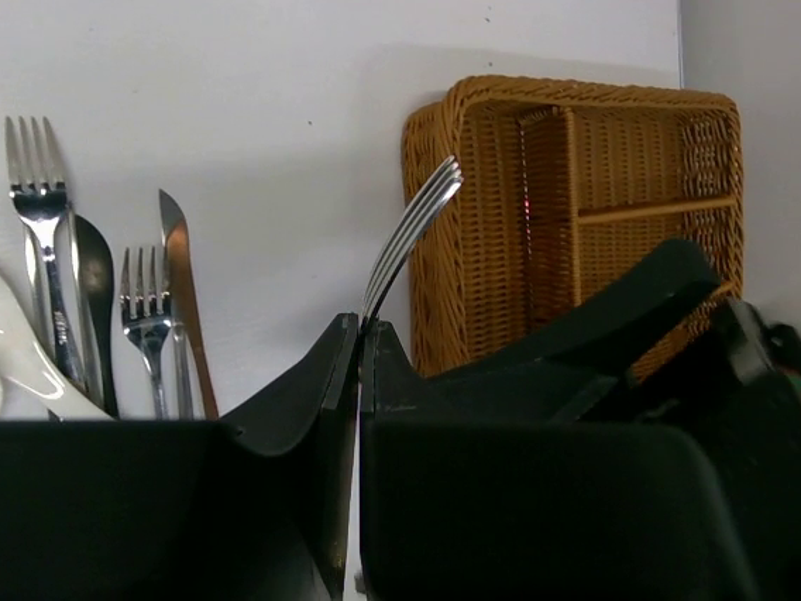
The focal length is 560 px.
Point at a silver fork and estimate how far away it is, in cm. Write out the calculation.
Pixel: (148, 308)
Edges: (126, 335), (168, 332)
Apparent size = sqrt((168 - 126)**2 + (335 - 332)**2) = 42 px
True size ~ 2.2 cm
Distance = focal length * true size / apparent size = 560 * 2.2 / 42 = 29.3 cm
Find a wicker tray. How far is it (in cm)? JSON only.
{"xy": [553, 247], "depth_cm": 43.3}
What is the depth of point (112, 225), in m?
0.29
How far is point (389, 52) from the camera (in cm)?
38.7
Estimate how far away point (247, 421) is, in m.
0.08
